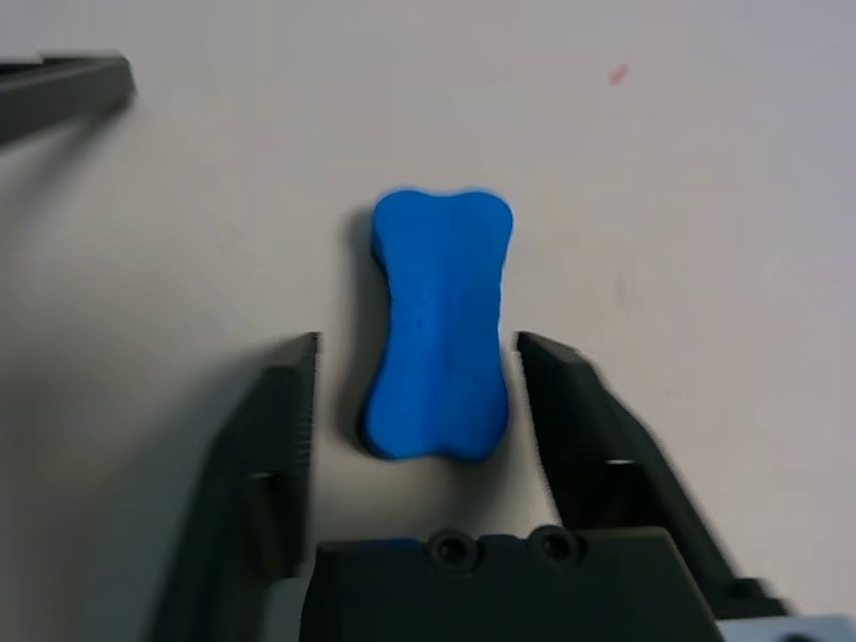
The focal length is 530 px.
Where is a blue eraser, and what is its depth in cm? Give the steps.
Position in the image: (439, 328)
Edges: (433, 455), (439, 194)
Size in the image = sqrt((439 - 433)^2 + (455 - 194)^2) = 261 px
Physical size: about 7.2 cm
Distance = focal length * physical size / size in the image = 530 * 7.2 / 261 = 14.6 cm
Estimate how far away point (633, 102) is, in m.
0.18
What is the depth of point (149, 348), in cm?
14.4
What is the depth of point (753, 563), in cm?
15.5
